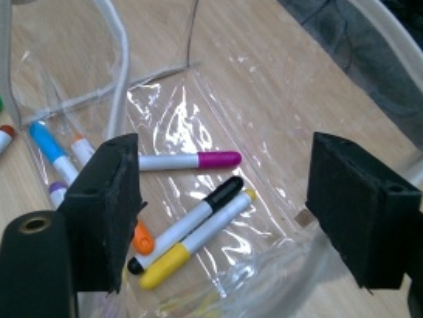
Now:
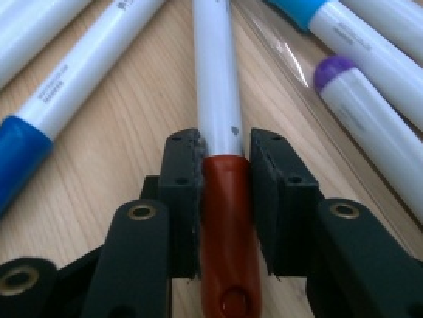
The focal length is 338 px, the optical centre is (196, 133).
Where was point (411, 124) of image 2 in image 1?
hidden
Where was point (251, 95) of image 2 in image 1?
[25, 195]
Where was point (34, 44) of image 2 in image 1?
out of view
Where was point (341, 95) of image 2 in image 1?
[55, 199]
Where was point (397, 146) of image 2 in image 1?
hidden
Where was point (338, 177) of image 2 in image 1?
hidden
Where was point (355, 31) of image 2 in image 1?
[66, 171]
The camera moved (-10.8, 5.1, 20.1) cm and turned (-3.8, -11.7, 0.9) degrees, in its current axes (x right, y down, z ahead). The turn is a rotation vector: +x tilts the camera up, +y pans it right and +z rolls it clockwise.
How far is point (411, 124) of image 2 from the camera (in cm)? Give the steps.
In image 1: hidden, so can't triangulate
Depth by eye ≈ 11.6 cm
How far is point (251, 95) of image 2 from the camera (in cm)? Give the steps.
In image 1: (25, 195)
Lens distortion: small
With the camera's turn undone = (25, 195) rotated by (3.8, 11.7, -0.9) degrees = (106, 170)
Parallax in x = 106 - 251 = -145 px
Pixels from centre = 106 - 196 = -90 px
Depth = (focal length * move right - pixels from centre * move ahead) / parallax = (338 * (-10.8) - (-90) * 20.1) / (-145) = (-3650.4 - (-1809)) / (-145) = -1841.4 / (-145) = 12.7 cm
